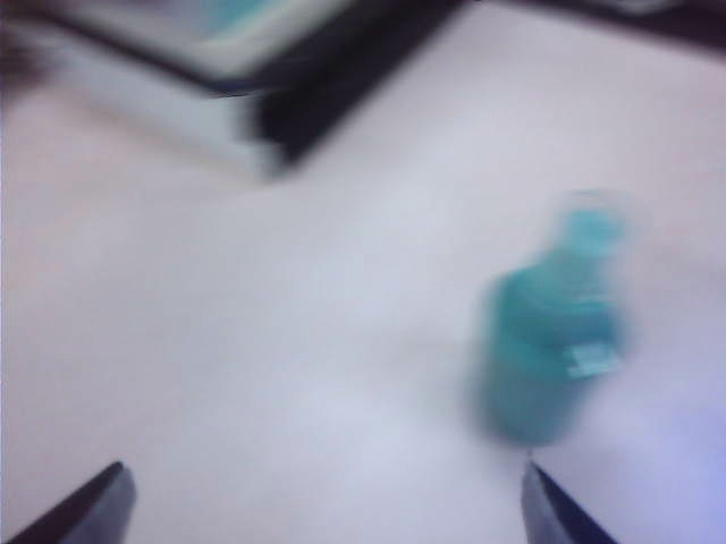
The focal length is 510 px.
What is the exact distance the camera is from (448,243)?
0.930 feet

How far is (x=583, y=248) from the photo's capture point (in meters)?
0.141

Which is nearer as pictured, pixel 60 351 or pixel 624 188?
pixel 60 351

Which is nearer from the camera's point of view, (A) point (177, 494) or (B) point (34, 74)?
(A) point (177, 494)

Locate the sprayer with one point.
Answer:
(549,341)

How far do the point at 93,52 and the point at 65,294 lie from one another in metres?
0.162

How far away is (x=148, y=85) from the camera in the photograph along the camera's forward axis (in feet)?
1.054

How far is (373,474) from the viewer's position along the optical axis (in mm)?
213

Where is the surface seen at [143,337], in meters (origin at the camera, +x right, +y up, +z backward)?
(-0.114, -0.032, -0.256)

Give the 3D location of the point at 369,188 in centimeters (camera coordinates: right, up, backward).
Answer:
(-0.2, 5.1, -31.1)

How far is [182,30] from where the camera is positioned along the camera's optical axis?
0.290 metres

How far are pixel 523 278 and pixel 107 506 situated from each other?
0.129 meters

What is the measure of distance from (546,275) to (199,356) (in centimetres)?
17.0

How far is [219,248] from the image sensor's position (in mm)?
288

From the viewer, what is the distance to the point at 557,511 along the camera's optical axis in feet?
0.269

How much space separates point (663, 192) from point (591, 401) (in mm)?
146

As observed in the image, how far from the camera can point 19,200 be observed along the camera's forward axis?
1.035 ft

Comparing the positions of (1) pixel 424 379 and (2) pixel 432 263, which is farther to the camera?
(2) pixel 432 263
